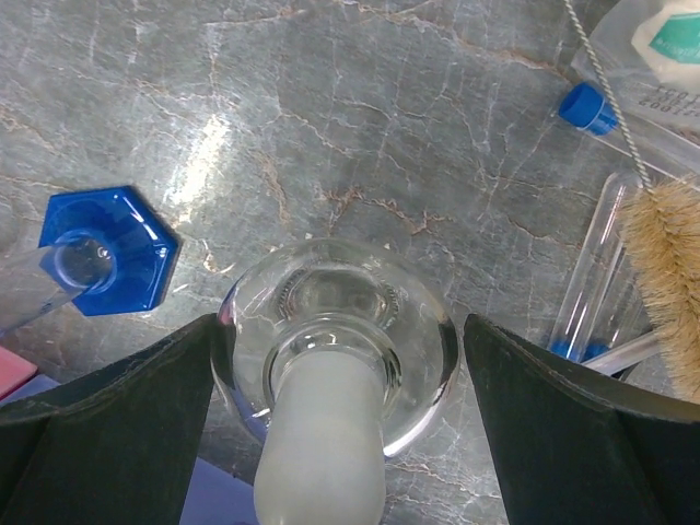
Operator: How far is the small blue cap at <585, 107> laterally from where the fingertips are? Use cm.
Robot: Right: 8.3cm
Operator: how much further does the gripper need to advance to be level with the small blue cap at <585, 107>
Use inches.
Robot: Approximately 2.1in
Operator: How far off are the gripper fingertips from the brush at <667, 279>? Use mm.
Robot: Approximately 110mm
